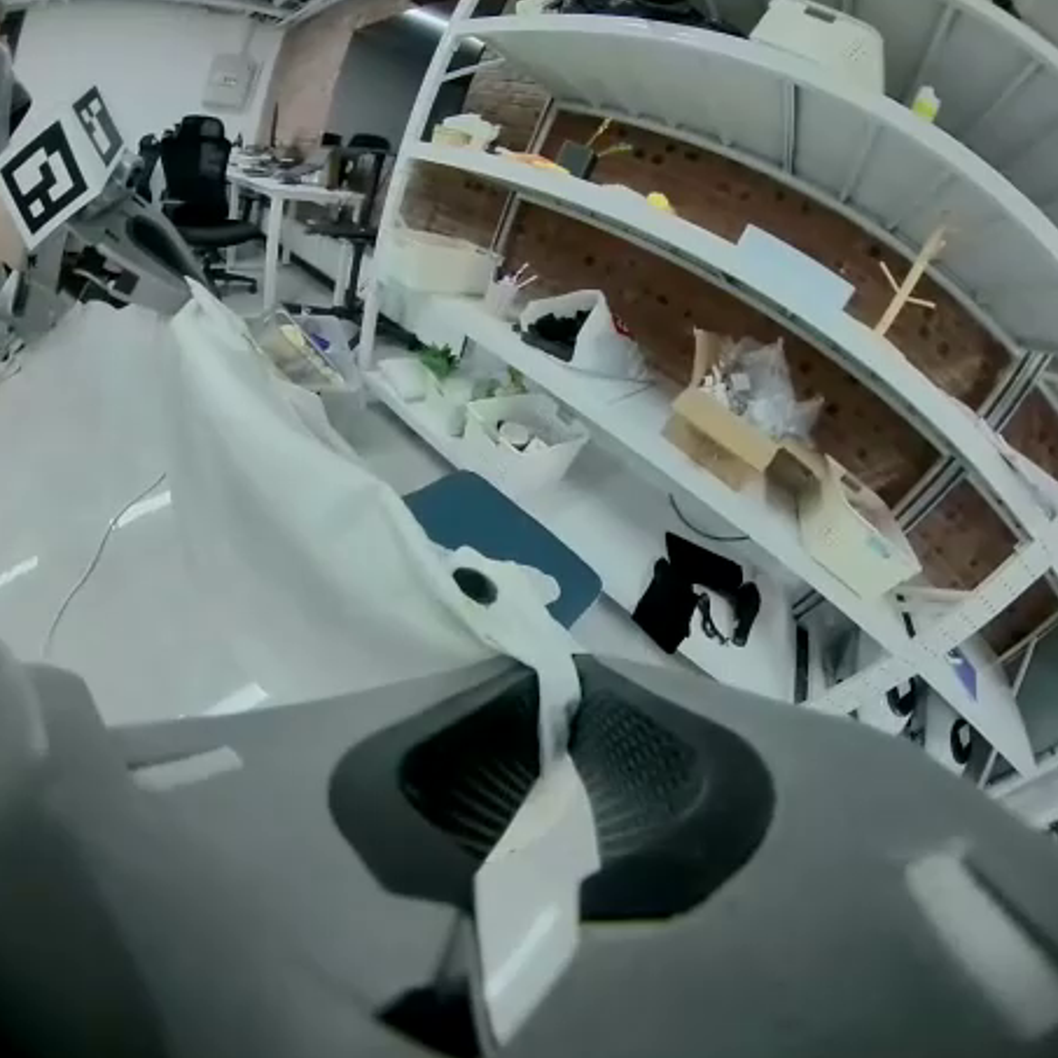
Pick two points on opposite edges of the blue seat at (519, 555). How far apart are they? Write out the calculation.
Physical size ≈ 37.9 cm
Edges: (428, 487), (589, 607)
Size in pixels = sqrt((589 - 428)^2 + (607 - 487)^2) = 201 px
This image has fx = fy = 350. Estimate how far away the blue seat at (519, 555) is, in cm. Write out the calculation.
Depth = focal length * physical size / size in pixels = 350 * 37.9 / 201 = 66.0 cm
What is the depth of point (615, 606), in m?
1.01
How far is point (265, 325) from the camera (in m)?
0.83
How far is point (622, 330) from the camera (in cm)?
96.7
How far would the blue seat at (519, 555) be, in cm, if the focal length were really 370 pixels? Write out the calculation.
Depth = focal length * physical size / size in pixels = 370 * 37.9 / 201 = 69.8 cm
